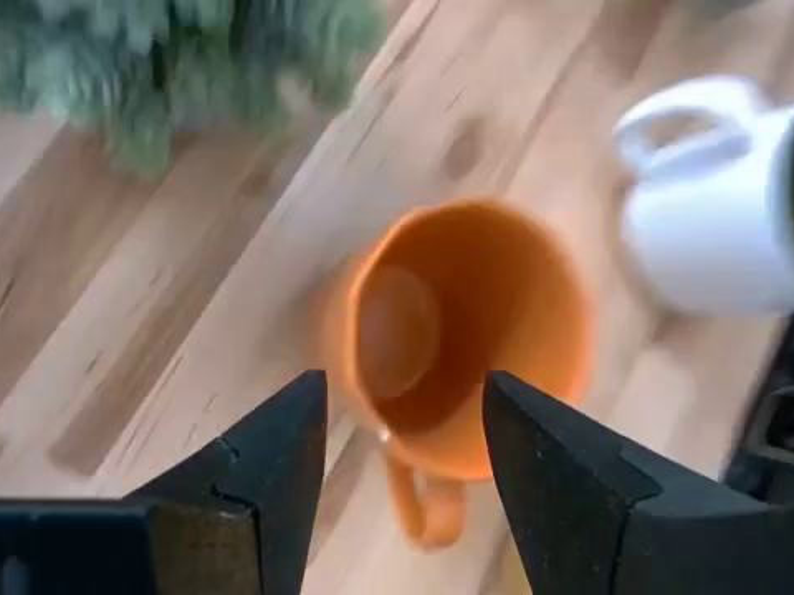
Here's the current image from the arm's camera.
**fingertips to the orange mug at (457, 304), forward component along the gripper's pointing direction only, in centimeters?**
13.4 centimeters.

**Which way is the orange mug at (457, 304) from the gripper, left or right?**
Pretty sure it's right.

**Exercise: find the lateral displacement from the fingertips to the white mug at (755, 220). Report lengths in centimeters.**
16.3 centimeters to the right, more or less.

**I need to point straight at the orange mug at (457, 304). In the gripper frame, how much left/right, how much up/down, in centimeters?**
Move 3.2 centimeters to the right and 3.0 centimeters down.

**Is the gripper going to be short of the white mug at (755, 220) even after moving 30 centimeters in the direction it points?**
No

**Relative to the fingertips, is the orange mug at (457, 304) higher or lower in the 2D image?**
The orange mug at (457, 304) is higher in the 2D image.

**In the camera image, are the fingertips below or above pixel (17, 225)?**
In the camera image, the fingertips are below pixel (17, 225).

